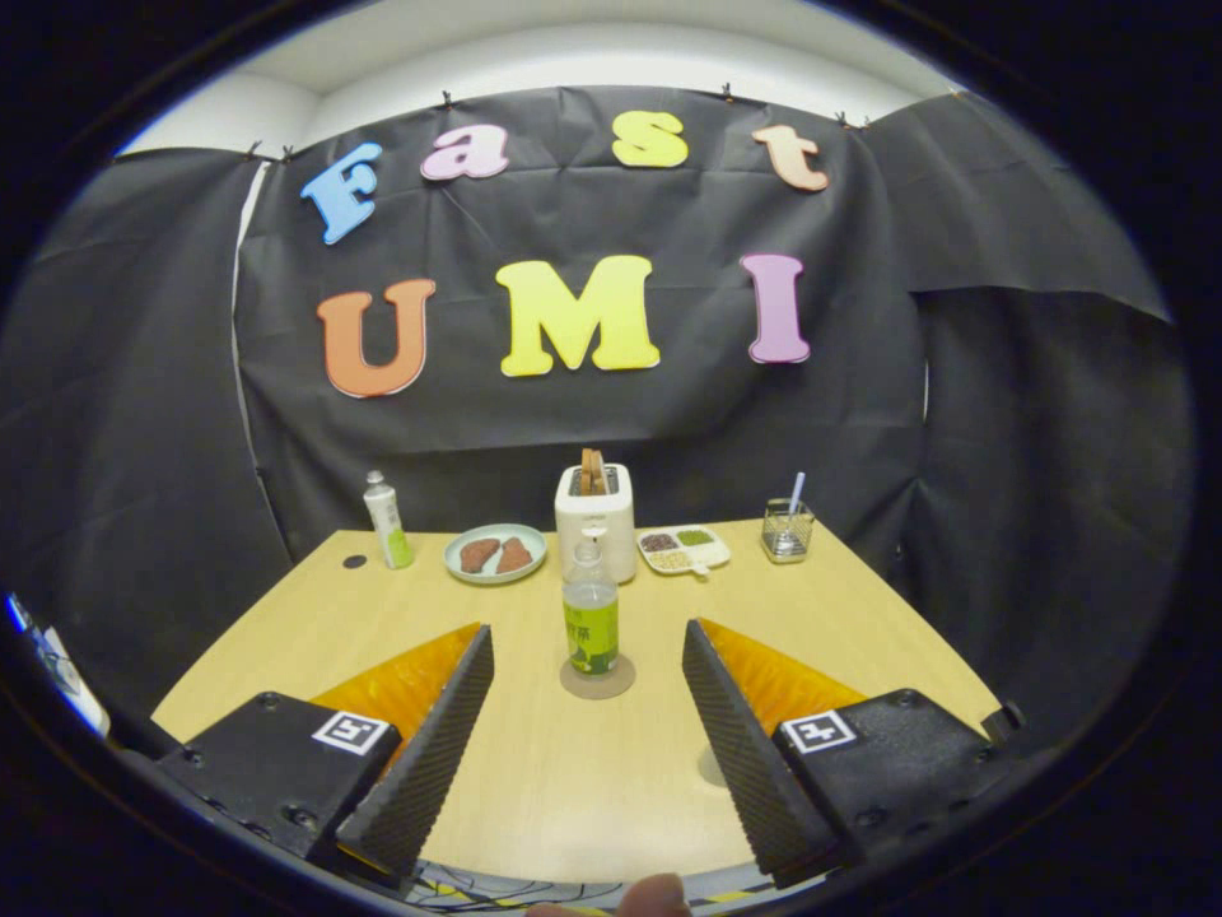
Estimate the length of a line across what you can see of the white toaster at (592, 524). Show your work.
Physical span ≈ 11.3 cm
Edge pixels: (556, 527), (633, 521)
Span in the image = √((633 − 556)² + (527 − 521)²) = 77 px
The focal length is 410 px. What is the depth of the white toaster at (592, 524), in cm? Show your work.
Depth = focal length × physical span ÷ span in the image = 410 × 11.3 ÷ 77 = 60.2 cm
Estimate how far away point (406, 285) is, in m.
0.783
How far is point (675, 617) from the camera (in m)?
0.540
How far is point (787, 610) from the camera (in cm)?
52.0
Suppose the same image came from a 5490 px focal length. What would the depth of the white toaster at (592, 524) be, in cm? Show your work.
Depth = focal length × physical span ÷ span in the image = 5490 × 11.3 ÷ 77 = 805.7 cm
